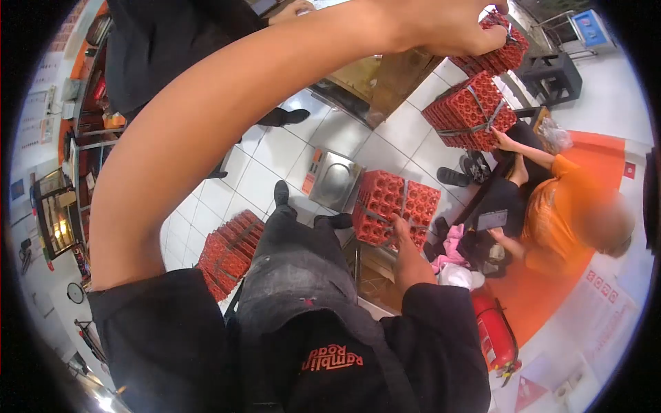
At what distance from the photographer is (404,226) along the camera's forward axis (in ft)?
2.236

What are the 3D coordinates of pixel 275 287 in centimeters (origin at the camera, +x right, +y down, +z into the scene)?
(-13.4, 19.1, 43.0)

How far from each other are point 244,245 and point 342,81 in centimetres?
104.0

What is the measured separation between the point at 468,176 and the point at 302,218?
1.148 m

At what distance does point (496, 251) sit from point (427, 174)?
0.677 m

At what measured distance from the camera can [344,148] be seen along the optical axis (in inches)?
51.59

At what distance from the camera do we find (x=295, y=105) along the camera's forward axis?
125.3cm

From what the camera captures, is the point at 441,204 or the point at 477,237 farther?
the point at 441,204

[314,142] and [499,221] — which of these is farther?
[314,142]

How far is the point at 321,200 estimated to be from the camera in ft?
4.394

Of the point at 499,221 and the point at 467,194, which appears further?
the point at 467,194

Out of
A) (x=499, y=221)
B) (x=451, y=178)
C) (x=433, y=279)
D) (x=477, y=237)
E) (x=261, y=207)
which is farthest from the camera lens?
(x=261, y=207)

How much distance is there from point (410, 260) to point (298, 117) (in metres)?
1.131

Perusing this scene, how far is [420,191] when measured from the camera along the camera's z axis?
804mm

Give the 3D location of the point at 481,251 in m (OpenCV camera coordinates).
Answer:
(0.691, 0.238, 0.813)

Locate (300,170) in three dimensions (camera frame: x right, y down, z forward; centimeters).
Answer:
(-23.3, -20.3, 136.9)

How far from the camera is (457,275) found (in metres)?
0.805

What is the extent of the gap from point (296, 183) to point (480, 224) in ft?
3.602

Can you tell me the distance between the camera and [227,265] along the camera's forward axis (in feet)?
3.492

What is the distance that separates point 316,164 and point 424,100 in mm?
815

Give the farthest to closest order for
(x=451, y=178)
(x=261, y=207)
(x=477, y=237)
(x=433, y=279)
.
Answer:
(x=261, y=207)
(x=451, y=178)
(x=477, y=237)
(x=433, y=279)

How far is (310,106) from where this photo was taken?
1289mm

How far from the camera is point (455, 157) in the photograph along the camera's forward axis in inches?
48.93
